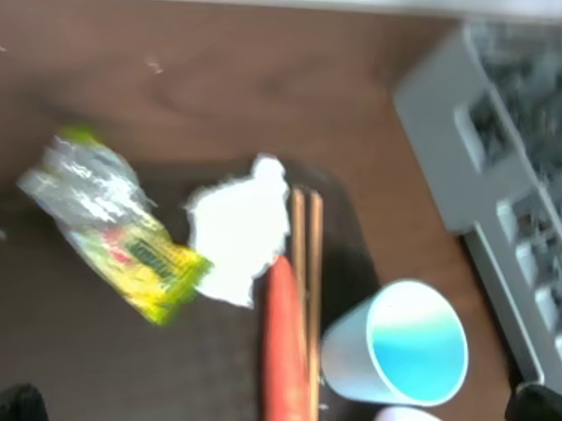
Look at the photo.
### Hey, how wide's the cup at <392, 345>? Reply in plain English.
0.096 m or so.

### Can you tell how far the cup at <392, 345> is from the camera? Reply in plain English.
Looks like 0.349 m.

